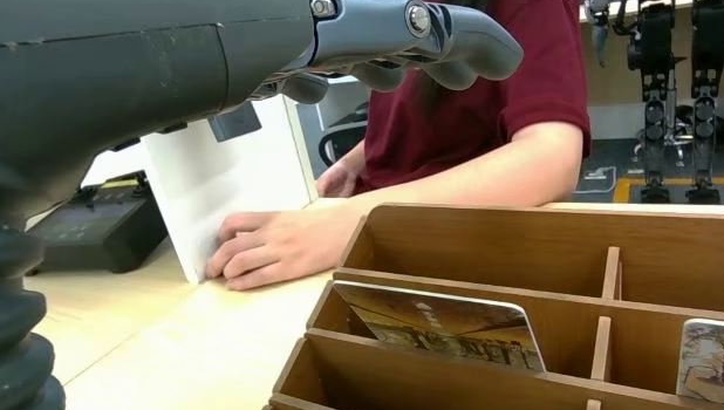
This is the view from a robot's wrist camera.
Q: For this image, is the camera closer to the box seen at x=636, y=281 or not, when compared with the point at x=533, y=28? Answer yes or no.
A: yes
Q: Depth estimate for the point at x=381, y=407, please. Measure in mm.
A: 181 mm
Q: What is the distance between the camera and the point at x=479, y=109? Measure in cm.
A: 67 cm
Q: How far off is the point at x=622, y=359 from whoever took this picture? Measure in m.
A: 0.15 m
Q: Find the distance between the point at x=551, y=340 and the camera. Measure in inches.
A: 6 in
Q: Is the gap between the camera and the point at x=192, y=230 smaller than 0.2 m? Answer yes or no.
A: no
